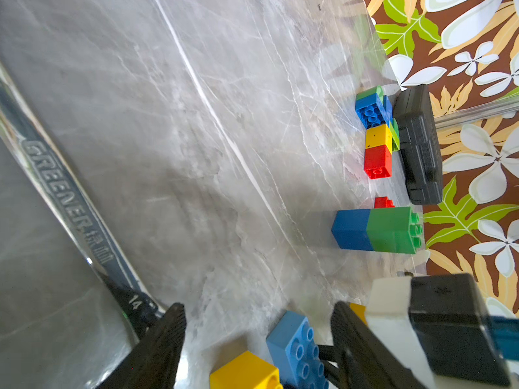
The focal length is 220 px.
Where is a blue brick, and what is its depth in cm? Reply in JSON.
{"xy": [293, 349], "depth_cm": 15.5}
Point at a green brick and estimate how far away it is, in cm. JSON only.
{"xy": [394, 229], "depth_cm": 21.2}
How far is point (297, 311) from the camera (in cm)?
19.8
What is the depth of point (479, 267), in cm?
60.5
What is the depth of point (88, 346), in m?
0.093
